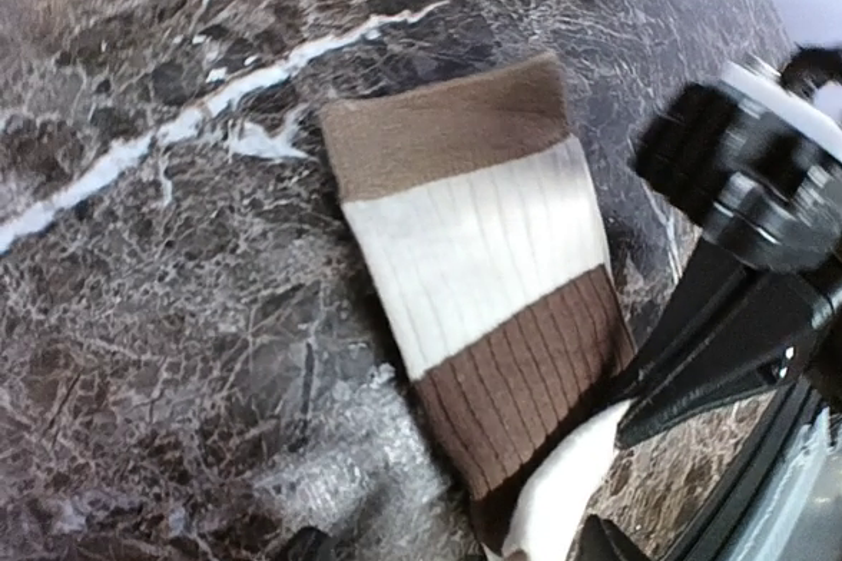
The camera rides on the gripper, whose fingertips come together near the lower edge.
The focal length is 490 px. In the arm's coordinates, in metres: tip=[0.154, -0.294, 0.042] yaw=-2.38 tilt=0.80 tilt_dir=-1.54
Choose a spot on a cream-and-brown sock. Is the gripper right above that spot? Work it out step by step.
Cream-and-brown sock: at (468, 193)
Going straight down, the gripper lands at: (380, 504)
Offset right in the picture ~ 0.021 m
Offset up in the picture ~ 0.083 m
Picture right, in the arm's axes = (cos(yaw), sin(yaw)) = (cos(-2.38), sin(-2.38)) = (-0.724, -0.690)
Picture up, in the arm's axes = (-sin(yaw), cos(yaw)) = (0.690, -0.724)
Move = offset right * picture right + offset up * picture up = 0.021 * (-0.724, -0.690) + 0.083 * (0.690, -0.724) = (0.042, -0.075) m
Target = tip + move = (0.154, -0.294) + (0.042, -0.075) = (0.196, -0.369) m
Distance to move = sqrt(0.042**2 + (-0.075)**2) = 0.086 m
Lined up (within 0.02 m)? 0.086 >= 0.02, so no
